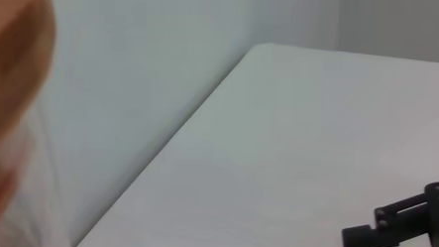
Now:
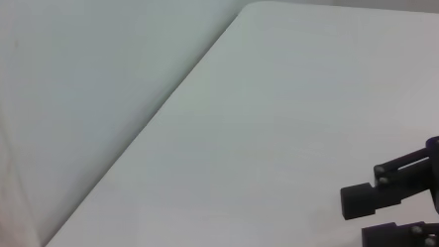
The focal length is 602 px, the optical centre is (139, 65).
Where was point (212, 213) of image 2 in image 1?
out of view
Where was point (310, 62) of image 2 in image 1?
[315, 105]
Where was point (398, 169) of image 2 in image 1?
[398, 212]
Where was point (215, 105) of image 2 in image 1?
[222, 142]
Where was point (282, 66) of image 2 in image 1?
[288, 107]
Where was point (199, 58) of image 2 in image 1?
[207, 94]
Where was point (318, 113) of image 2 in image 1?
[322, 154]
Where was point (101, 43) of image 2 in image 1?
[116, 77]
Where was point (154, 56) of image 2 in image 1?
[164, 91]
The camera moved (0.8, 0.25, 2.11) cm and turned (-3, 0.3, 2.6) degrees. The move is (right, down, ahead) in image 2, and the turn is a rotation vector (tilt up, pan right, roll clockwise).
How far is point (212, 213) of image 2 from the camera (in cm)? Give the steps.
In image 1: out of view, so can't triangulate
Depth: about 43.8 cm
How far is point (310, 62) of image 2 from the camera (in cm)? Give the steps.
In image 1: (315, 105)
Lens distortion: small
Corrected for the turn = (315, 105) rotated by (3, -0.3, -2.6) degrees = (312, 65)
Disparity in y = 65 - 62 = 3 px, too small to triangulate
Depth: about 61.0 cm
